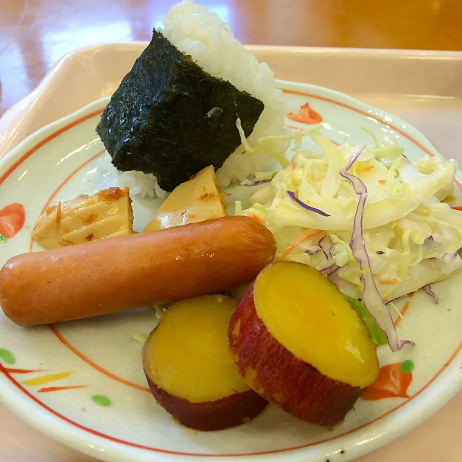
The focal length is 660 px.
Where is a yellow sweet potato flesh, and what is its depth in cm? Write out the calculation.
Position in the image: (315, 322)
Edge pixels: (263, 270), (373, 380)
Span in pixels = sqrt((373 - 263)**2 + (380 - 270)**2) = 156 px
True span ~ 4.4 cm
Depth = focal length * true span / span in pixels = 660 * 4.4 / 156 = 18.6 cm
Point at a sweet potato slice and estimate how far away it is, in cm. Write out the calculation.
Position in the image: (301, 344)
Edge pixels: (258, 276), (346, 412)
Span in pixels = sqrt((346 - 258)**2 + (412 - 276)**2) = 162 px
True span ~ 4.5 cm
Depth = focal length * true span / span in pixels = 660 * 4.5 / 162 = 18.3 cm
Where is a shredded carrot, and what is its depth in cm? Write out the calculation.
Position in the image: (299, 242)
Edge pixels: (279, 258), (318, 229)
Span in pixels = sqrt((318 - 279)**2 + (258 - 229)**2) = 49 px
True span ~ 1.8 cm
Depth = focal length * true span / span in pixels = 660 * 1.8 / 49 = 24.2 cm
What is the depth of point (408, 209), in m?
0.234
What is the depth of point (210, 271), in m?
0.215
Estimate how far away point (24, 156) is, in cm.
27.5
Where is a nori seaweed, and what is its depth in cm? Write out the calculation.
Position in the image: (174, 116)
Edge pixels: (97, 124), (262, 110)
Span in pixels = sqrt((262 - 97)**2 + (124 - 110)**2) = 166 px
True span ~ 6.5 cm
Depth = focal length * true span / span in pixels = 660 * 6.5 / 166 = 25.8 cm
